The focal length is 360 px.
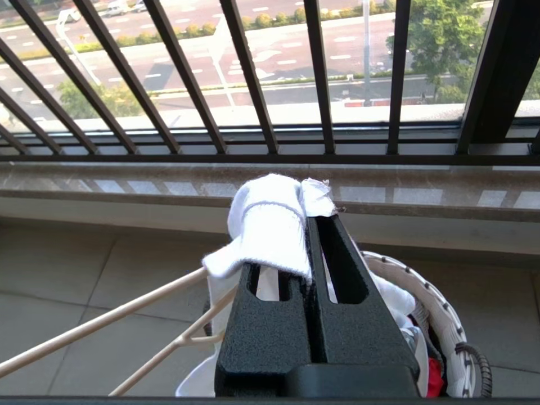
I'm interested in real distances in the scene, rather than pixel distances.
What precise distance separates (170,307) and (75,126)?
58.7 cm

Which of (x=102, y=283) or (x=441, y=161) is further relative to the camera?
(x=102, y=283)

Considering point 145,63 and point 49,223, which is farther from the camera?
point 49,223

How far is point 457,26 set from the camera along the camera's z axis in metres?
0.61

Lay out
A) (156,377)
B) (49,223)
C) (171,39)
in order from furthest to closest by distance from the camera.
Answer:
(49,223), (156,377), (171,39)

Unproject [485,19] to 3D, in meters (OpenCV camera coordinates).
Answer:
(0.350, -0.298, 0.593)

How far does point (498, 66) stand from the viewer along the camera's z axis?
0.60 m

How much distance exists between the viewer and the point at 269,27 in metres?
0.68

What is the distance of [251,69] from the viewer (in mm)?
724

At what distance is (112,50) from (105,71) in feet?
0.39

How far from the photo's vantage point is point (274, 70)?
758 mm

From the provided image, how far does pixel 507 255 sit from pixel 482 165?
27.6 centimetres

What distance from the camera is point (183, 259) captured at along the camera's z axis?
45.39 inches

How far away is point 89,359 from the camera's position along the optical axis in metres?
1.05

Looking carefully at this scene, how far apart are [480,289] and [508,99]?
0.46 metres

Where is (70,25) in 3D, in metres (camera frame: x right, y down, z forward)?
(-0.430, -0.383, 0.772)

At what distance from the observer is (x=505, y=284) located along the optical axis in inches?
34.23

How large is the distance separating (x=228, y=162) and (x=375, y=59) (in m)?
0.42

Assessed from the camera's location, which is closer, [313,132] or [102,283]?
[313,132]

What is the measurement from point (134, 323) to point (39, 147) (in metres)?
0.63

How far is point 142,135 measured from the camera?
1.01 m

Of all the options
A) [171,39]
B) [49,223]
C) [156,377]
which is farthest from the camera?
[49,223]

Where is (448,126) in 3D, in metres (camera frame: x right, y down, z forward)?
(0.373, -0.158, 0.763)
